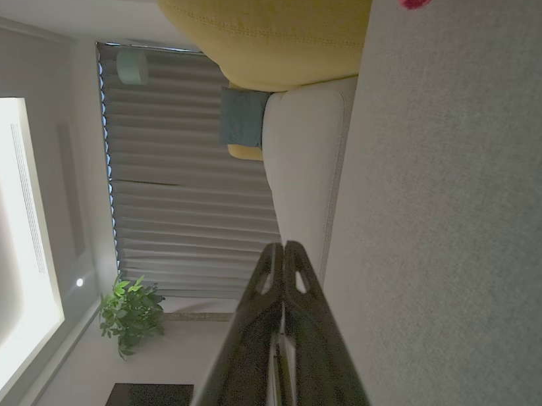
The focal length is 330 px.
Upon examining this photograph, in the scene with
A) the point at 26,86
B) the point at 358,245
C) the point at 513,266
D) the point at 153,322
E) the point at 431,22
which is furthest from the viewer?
the point at 153,322

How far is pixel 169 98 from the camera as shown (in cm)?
361.8

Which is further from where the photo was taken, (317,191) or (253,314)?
(317,191)

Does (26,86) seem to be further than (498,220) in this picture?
Yes

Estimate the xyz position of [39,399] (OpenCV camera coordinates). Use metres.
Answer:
(-2.033, 1.716, 2.713)

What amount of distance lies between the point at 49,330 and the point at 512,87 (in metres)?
4.114

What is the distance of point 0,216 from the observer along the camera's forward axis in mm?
2724

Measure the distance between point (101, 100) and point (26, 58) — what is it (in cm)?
79.2

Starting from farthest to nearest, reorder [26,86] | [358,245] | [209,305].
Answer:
1. [209,305]
2. [26,86]
3. [358,245]

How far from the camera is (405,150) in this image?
23.4 cm

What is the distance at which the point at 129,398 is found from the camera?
2.735 meters

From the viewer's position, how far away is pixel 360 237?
304 millimetres

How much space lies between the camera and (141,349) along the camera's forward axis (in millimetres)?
3346

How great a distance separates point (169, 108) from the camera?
3.644 metres

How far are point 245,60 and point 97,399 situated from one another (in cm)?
328.4

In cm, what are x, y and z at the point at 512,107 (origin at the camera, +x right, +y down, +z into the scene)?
(11.0, -4.4, 14.5)

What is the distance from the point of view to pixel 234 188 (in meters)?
3.947

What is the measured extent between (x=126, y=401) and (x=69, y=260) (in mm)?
1693

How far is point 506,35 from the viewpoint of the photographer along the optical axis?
0.152 meters

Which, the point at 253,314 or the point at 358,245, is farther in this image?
the point at 358,245

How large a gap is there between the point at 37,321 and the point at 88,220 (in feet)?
3.968

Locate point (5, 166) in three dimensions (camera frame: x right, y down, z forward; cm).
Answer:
(-221.7, -30.7, 275.3)

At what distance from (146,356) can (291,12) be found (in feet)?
11.781
